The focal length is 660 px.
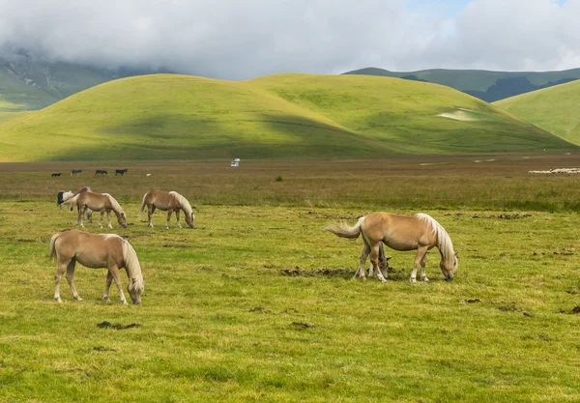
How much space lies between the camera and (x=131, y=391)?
32.1ft

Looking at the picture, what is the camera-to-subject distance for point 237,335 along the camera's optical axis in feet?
43.3

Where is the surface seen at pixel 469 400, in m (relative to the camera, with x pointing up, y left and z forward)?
(-2.90, -2.61, 9.65)

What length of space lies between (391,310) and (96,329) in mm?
6705

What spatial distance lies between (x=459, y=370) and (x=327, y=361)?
224 cm

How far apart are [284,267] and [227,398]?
12600mm

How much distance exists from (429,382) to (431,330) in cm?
356

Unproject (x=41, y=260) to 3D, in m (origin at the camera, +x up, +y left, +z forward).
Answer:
(-2.02, 8.51, 22.64)

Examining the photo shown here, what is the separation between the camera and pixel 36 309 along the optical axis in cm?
1536

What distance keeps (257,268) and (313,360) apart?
1055 centimetres

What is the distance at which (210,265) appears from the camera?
22.4 m

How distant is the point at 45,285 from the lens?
18484mm

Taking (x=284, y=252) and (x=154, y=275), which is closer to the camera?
(x=154, y=275)

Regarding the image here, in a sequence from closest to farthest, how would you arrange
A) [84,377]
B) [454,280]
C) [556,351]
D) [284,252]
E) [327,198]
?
[84,377], [556,351], [454,280], [284,252], [327,198]

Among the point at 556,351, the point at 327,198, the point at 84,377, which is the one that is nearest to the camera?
the point at 84,377

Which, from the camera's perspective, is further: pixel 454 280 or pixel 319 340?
pixel 454 280

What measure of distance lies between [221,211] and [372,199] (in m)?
10.8

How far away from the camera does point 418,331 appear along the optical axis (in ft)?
45.0

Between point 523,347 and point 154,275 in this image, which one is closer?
point 523,347

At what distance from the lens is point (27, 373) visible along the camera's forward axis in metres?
10.4

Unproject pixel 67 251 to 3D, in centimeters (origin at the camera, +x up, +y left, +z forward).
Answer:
(-125, 554, 1647)

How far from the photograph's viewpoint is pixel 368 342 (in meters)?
12.8

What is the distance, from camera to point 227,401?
945cm
